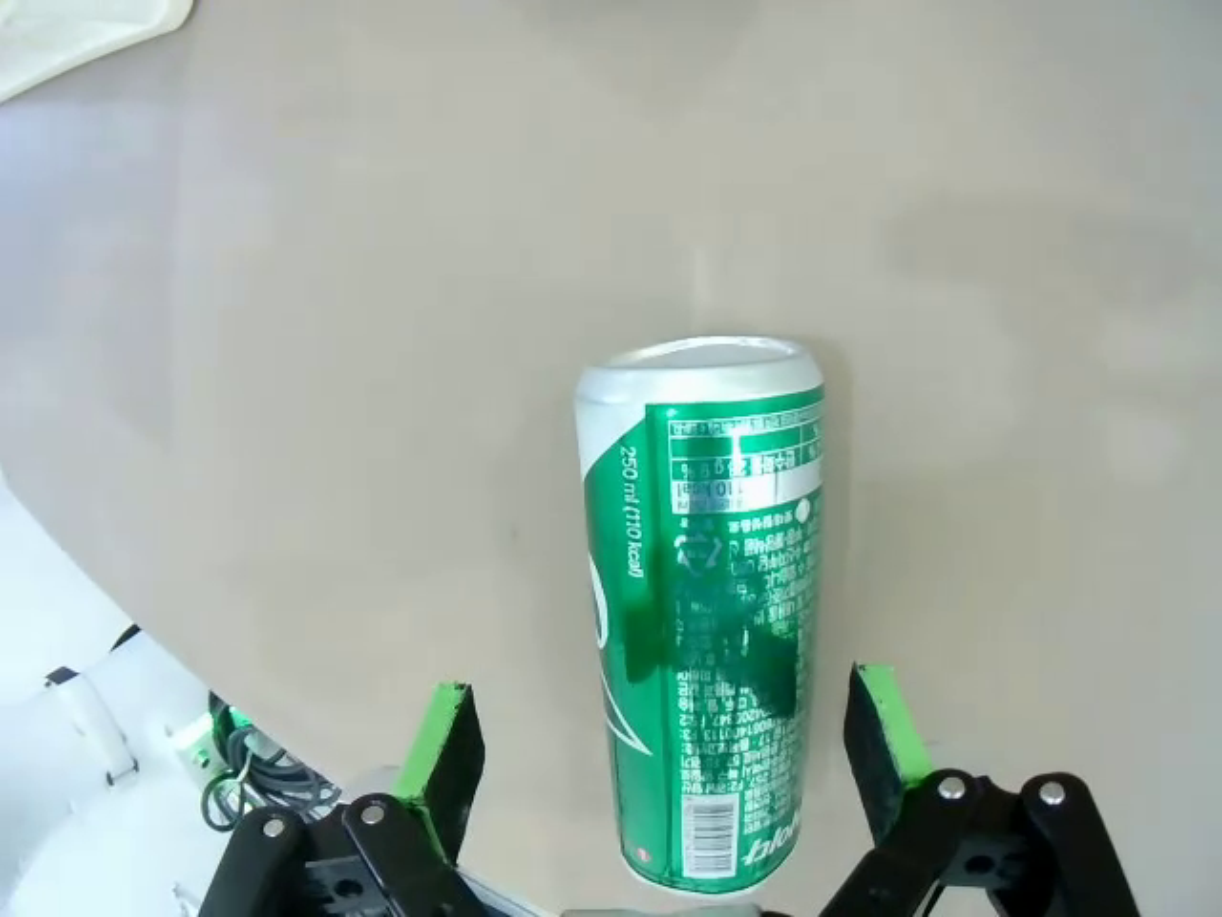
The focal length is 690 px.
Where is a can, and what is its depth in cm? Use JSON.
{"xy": [697, 428], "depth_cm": 12.6}
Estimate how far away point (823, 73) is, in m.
0.136
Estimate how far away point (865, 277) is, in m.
0.147
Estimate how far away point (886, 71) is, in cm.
13.0
